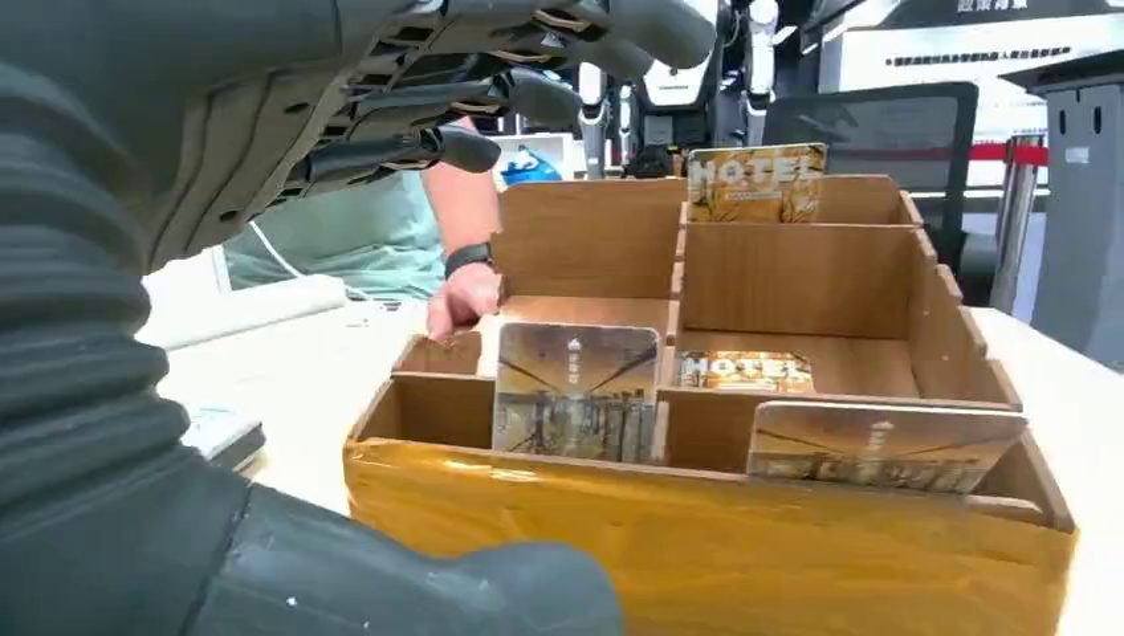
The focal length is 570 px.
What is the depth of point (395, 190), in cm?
88.8
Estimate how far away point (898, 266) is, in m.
0.262
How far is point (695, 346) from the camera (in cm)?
27.6
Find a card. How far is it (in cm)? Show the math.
Position in the image: (575, 374)
Opposite edges: (496, 386), (653, 396)
Size in the image = sqrt((653 - 496)**2 + (396 - 386)**2) = 157 px
Physical size ~ 5.6 cm
Depth = focal length * physical size / size in the image = 570 * 5.6 / 157 = 20.3 cm
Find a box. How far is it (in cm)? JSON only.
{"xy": [736, 555], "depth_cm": 16.6}
